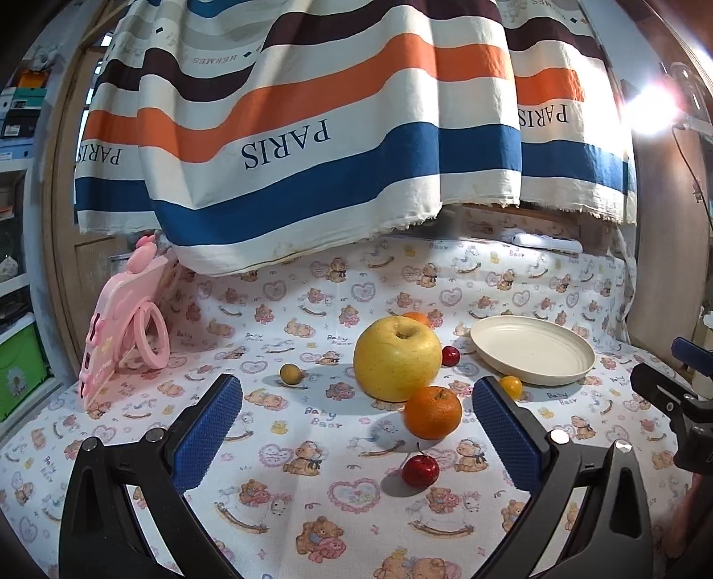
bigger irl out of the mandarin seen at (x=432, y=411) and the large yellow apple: the large yellow apple
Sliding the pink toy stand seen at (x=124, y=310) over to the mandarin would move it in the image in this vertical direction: down.
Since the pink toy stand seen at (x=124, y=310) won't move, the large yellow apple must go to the left in the image to meet it.
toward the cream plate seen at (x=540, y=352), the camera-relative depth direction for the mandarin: farther
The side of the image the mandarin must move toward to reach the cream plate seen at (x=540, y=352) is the right.
